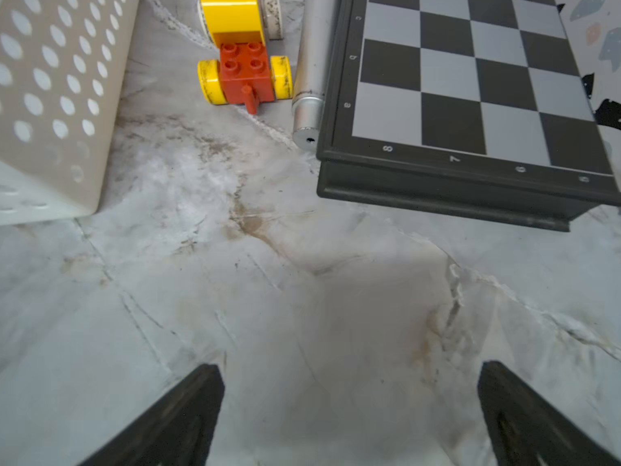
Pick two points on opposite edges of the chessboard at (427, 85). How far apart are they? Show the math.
True size ≈ 17.8 cm
Edges: (330, 72), (590, 108)
Size in pixels = sqrt((590 - 330)^2 + (108 - 72)^2) = 262 px
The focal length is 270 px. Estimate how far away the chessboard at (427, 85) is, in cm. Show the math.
Depth = focal length * true size / size in pixels = 270 * 17.8 / 262 = 18.3 cm
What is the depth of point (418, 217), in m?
0.187
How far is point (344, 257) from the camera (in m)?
0.171
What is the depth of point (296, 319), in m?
0.154
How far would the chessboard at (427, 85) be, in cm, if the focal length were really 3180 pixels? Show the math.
Depth = focal length * true size / size in pixels = 3180 * 17.8 / 262 = 216.0 cm
